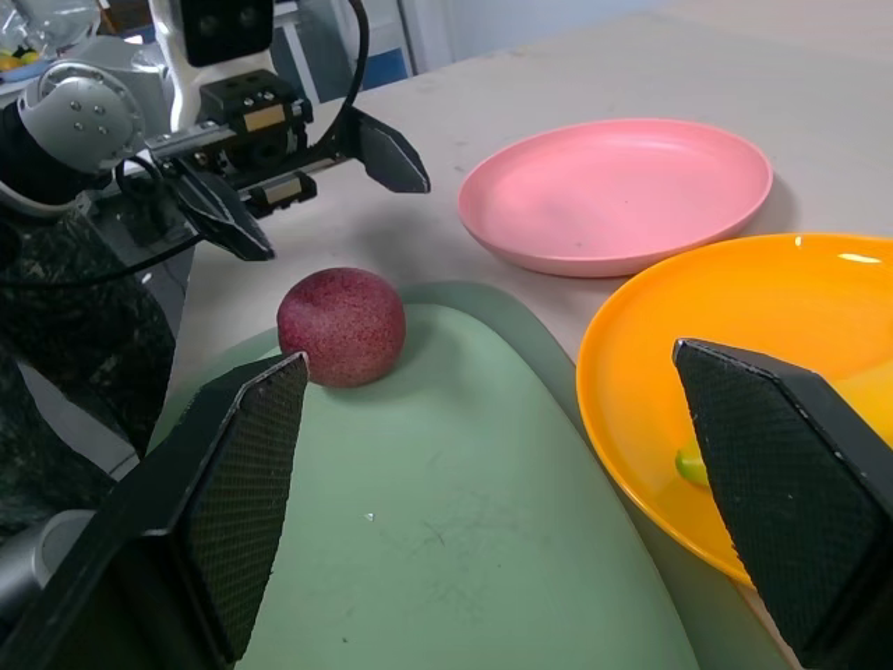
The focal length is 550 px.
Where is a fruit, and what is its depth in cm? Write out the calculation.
Pixel: (342, 314)
Edge pixels: (280, 335), (404, 319)
Span in the image = √((404 - 280)² + (335 - 319)²) = 125 px
Physical span ≈ 5.9 cm
Distance from the camera = focal length · physical span / span in the image = 550 · 5.9 / 125 = 26.0 cm
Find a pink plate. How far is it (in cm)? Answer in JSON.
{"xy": [603, 198], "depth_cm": 37.2}
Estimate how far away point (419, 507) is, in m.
0.22
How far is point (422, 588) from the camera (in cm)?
19.2
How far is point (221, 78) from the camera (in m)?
0.25
